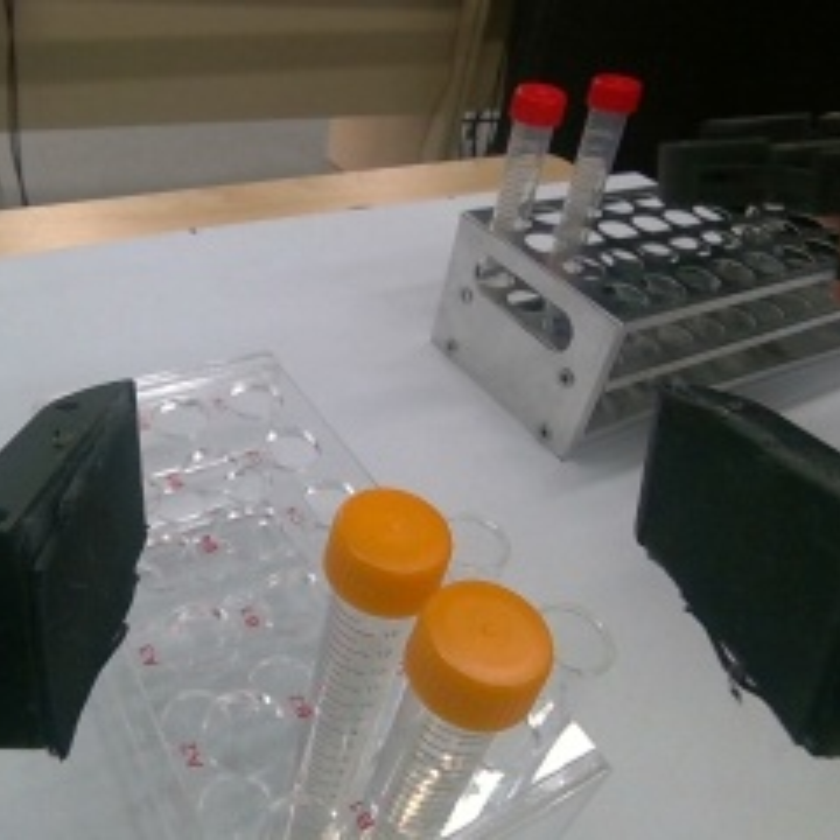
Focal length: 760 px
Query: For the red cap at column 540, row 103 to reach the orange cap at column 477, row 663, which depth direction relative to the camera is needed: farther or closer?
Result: closer
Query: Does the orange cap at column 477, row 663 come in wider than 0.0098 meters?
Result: yes
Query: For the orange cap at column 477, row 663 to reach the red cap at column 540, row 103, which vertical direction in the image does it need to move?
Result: up
